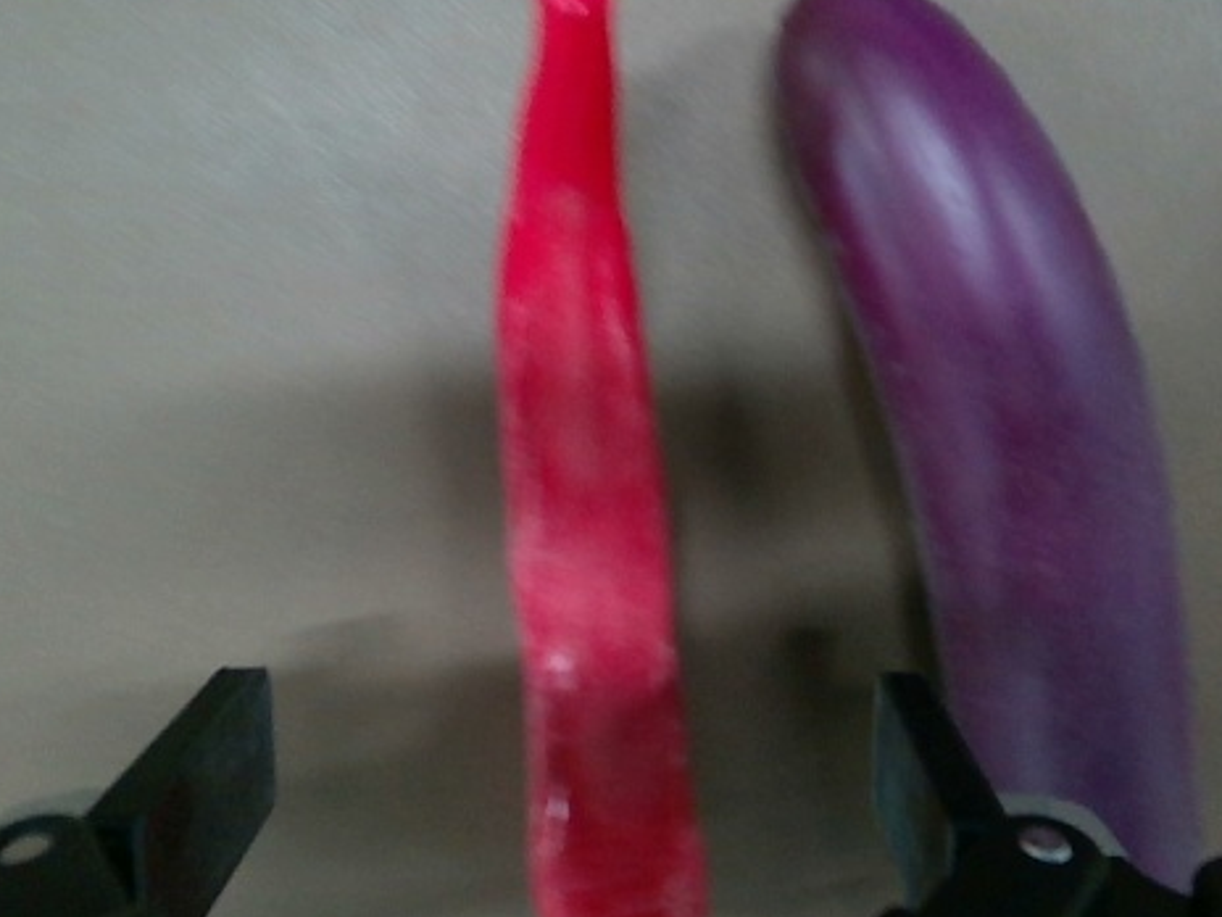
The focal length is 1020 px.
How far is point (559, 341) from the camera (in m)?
0.16
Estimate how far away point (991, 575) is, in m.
0.16
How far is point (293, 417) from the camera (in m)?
0.17
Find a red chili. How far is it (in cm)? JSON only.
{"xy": [612, 805], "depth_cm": 16.1}
